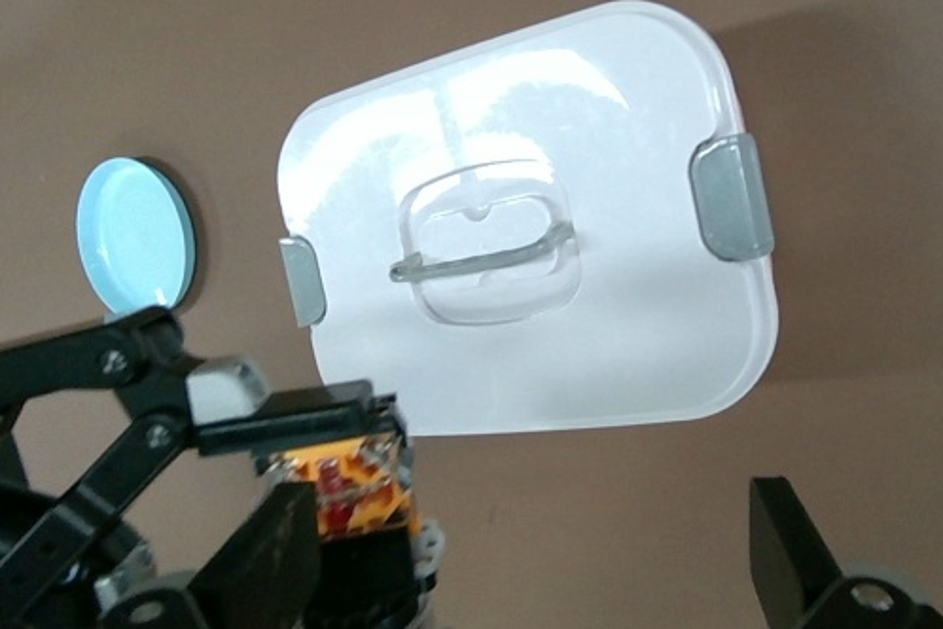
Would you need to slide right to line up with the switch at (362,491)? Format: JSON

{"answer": false}

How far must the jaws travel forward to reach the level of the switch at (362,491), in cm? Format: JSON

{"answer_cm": 8.2}

